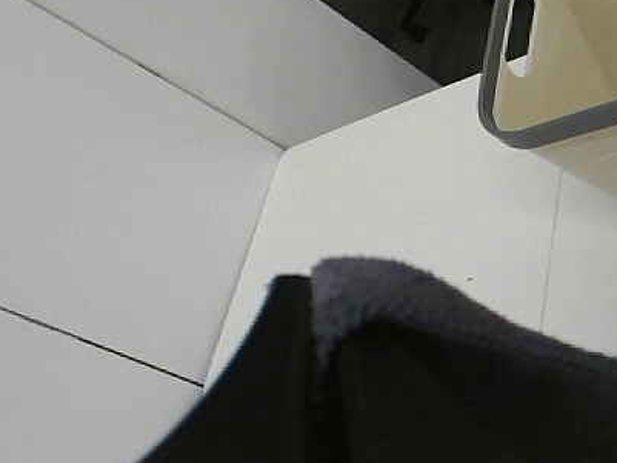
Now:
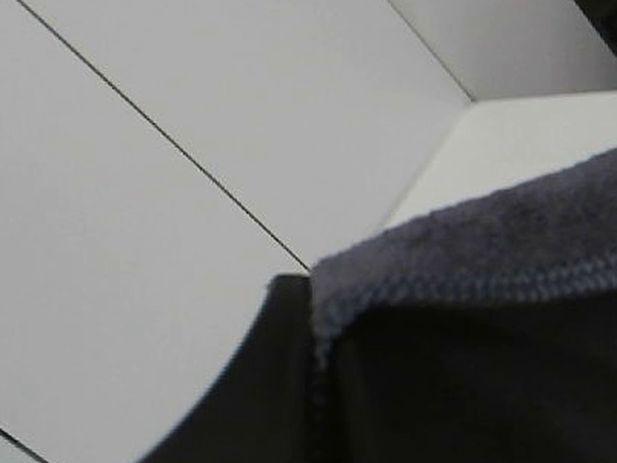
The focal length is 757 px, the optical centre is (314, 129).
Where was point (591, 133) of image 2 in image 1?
[387, 153]
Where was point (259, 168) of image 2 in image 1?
[87, 291]
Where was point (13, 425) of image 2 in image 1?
out of view
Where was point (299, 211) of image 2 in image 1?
[143, 318]
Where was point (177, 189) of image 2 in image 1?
[3, 345]
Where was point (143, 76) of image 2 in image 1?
out of view
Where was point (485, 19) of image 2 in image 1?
[274, 69]
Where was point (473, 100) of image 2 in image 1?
[283, 147]
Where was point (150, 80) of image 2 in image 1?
out of view
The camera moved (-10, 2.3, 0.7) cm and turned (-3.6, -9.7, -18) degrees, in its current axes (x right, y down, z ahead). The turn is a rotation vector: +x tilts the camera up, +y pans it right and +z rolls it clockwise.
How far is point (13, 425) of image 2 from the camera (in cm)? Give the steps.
Match in image 1: out of view, so can't triangulate
Estimated depth ≈ 95.2 cm
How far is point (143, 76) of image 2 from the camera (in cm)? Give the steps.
Match in image 1: out of view, so can't triangulate
Estimated depth ≈ 106.2 cm
